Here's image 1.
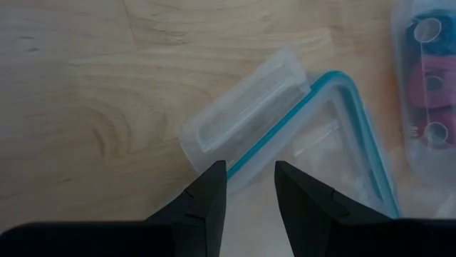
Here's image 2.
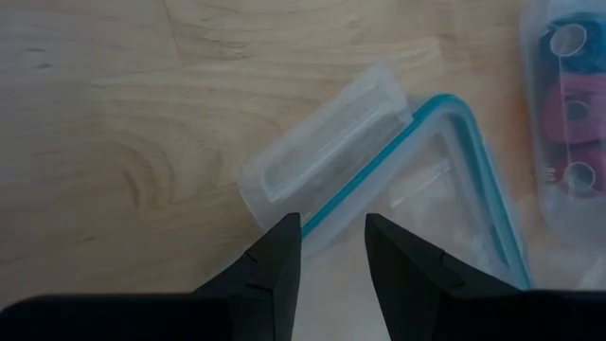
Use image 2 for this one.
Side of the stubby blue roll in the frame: right.
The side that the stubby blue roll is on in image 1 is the right.
